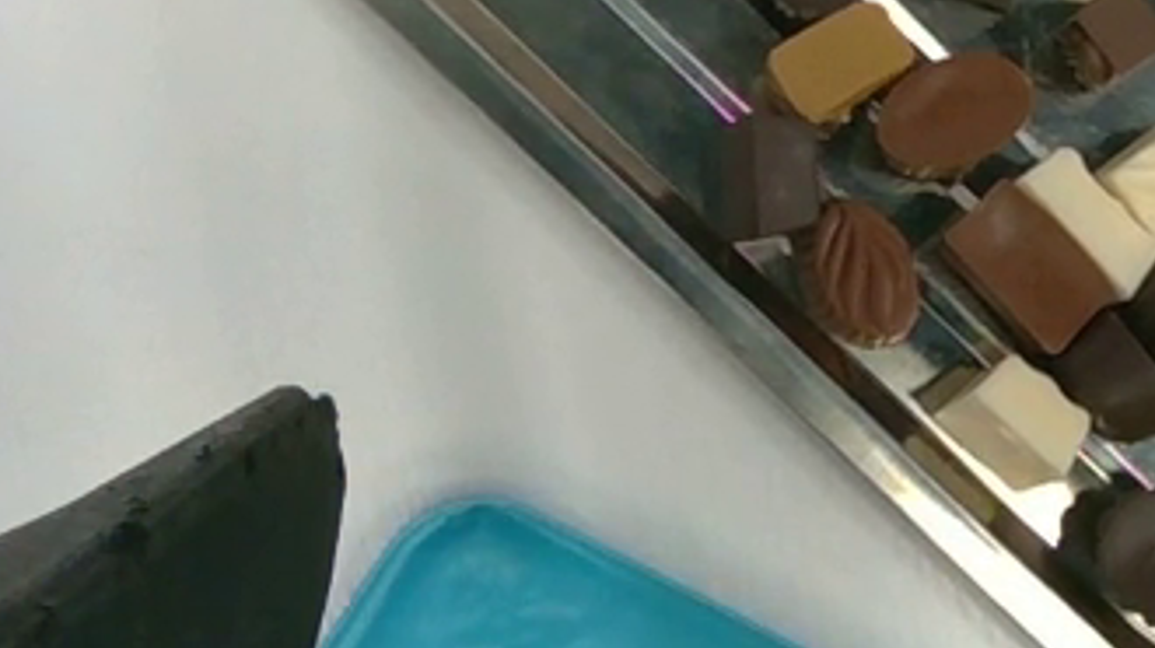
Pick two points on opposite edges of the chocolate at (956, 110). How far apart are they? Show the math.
Actual size ≈ 3.8 cm
Opposite edges: (884, 152), (1023, 72)
Apparent size = √((1023 − 884)² + (152 − 72)²) = 160 px
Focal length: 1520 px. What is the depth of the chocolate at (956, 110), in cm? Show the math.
Depth = focal length × actual size / apparent size = 1520 × 3.8 / 160 = 36.1 cm
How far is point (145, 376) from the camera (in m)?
0.32
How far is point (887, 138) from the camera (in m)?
0.34
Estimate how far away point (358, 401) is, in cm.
32.7
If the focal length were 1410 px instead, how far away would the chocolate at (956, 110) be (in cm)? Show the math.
Depth = focal length × actual size / apparent size = 1410 × 3.8 / 160 = 33.5 cm
